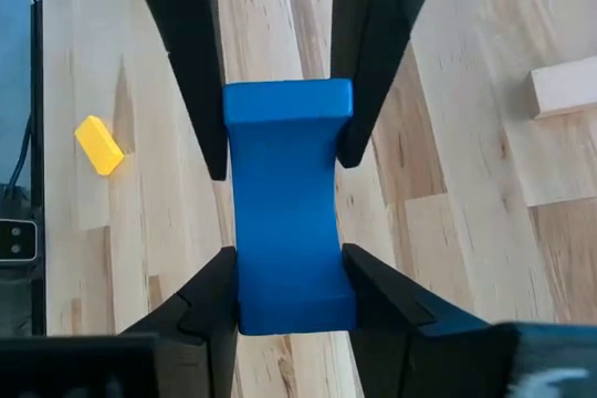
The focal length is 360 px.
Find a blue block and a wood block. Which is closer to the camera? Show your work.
Blue block: at (287, 116), depth ≈ 8.6 cm
Wood block: at (568, 82), depth ≈ 22.6 cm
Comparison: 8.6 < 22.6
Answer: blue block
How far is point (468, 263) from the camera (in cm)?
24.5
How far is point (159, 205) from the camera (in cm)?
34.8
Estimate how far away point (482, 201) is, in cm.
24.7
